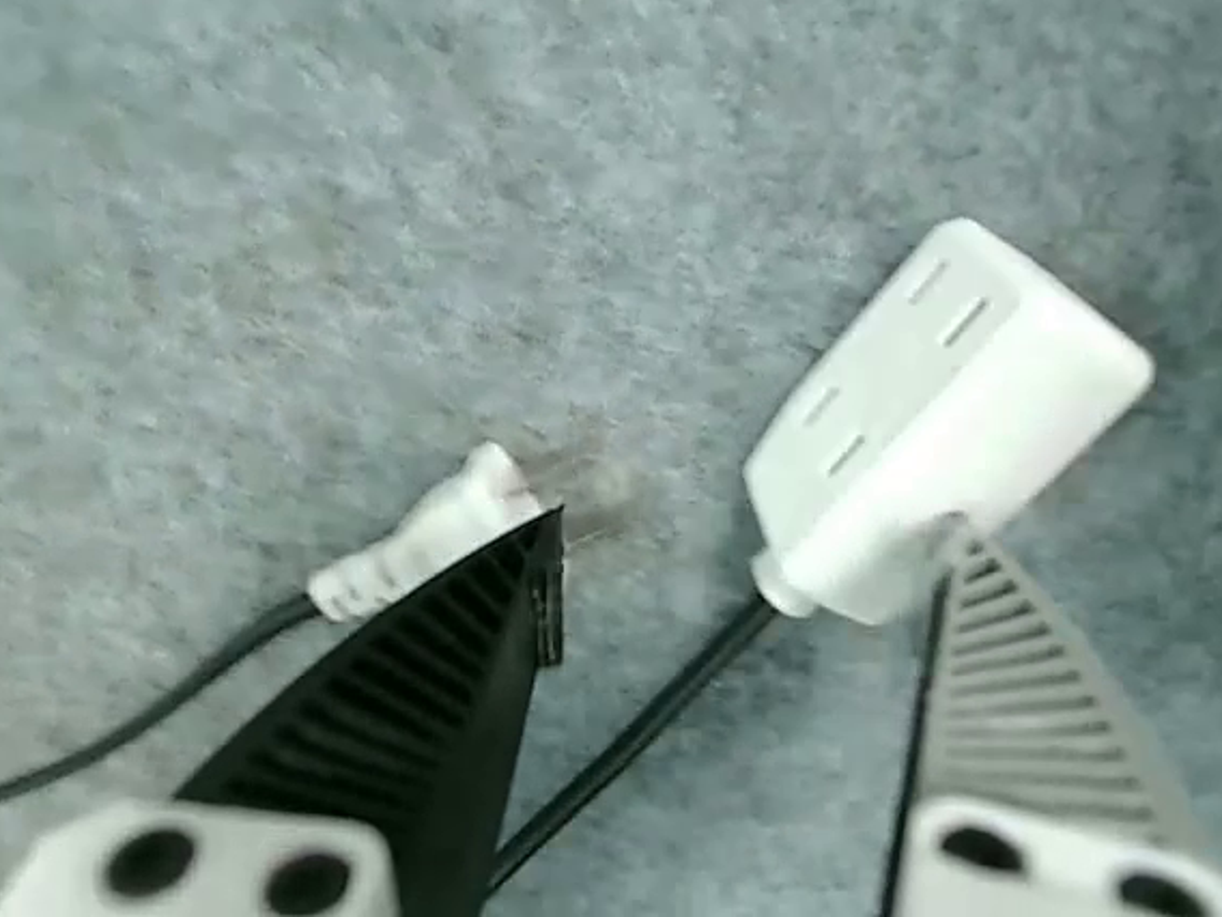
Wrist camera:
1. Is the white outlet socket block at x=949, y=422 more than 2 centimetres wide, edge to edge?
yes
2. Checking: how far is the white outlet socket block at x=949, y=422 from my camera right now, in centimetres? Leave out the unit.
11.5
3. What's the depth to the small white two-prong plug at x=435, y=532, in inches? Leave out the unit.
5.8
